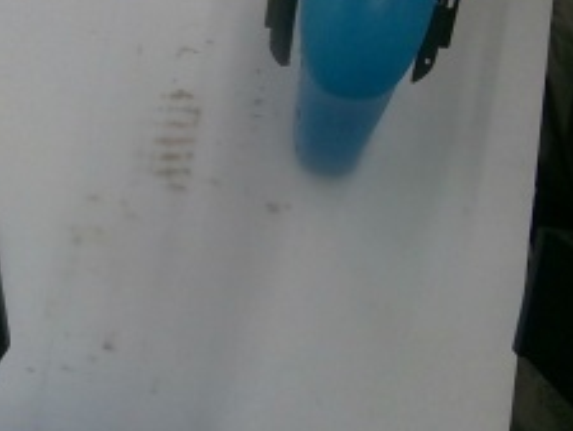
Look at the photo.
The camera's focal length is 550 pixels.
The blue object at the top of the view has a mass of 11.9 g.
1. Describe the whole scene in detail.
A smooth blue object with a rounded end extends in from the top of the view, with dark gripper parts on either side of it, over a pale whitish surface. The surface has brownish smudges, including a ladder-like row of short marks to the left of the blue object. Dark areas and dark parts show along the right edge, and a bit of a dark part shows at the left edge.
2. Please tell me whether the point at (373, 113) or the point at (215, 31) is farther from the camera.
The point at (215, 31) is further.
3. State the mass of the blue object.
11.9 g
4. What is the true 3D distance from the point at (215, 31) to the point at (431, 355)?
Looks like 26.4 cm.
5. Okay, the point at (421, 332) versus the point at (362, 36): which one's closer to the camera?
The point at (362, 36) is nearer.
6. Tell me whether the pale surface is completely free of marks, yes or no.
No, it has several brownish marks on it.
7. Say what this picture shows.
A rounded blue object between dark gripper parts is seen above a whitish surface with brown smudges.
